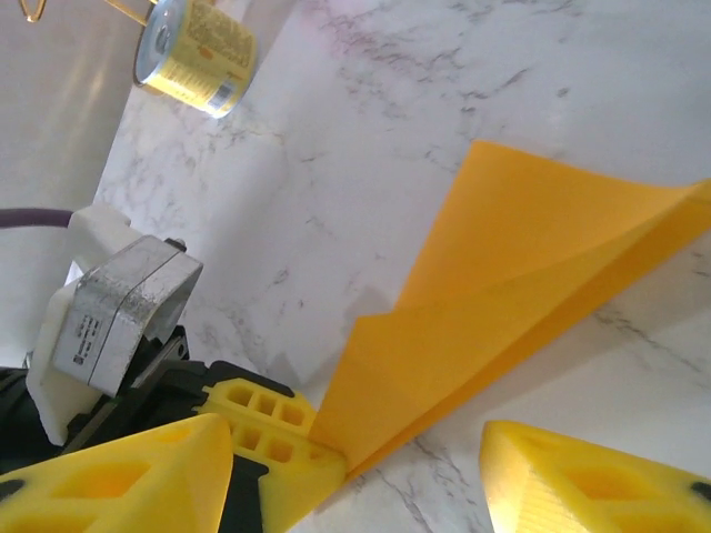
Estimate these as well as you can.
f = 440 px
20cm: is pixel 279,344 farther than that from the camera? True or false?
true
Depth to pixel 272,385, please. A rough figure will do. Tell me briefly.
From the viewpoint of this photo, pixel 272,385 is 20cm away.
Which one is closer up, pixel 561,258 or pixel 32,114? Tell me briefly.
In the depth comparison of pixel 561,258 and pixel 32,114, the closer one is pixel 561,258.
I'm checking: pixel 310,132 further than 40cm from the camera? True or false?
false
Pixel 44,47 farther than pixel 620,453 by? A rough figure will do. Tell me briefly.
Along the optical axis, pixel 44,47 is offset behind pixel 620,453 by 49cm.
